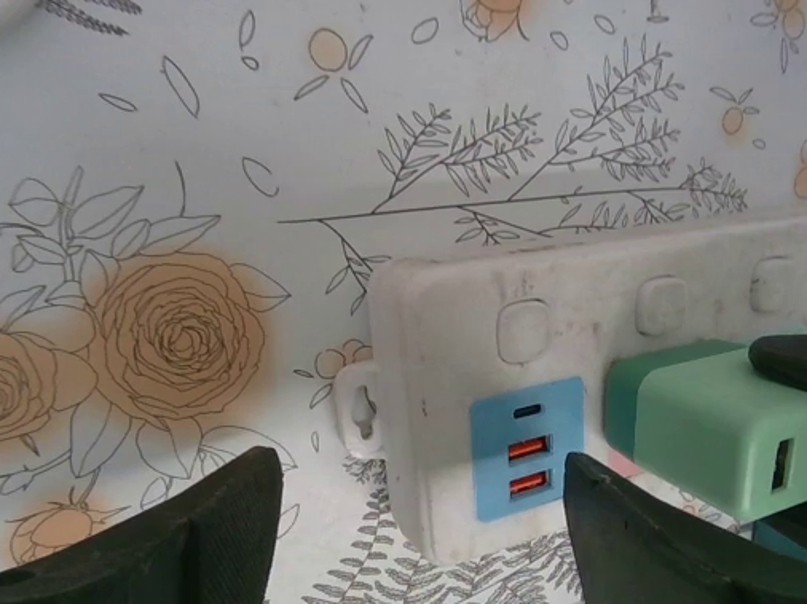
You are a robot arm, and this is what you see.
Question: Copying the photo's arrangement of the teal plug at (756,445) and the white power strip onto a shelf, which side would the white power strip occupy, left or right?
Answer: left

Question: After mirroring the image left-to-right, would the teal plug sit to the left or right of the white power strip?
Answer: left

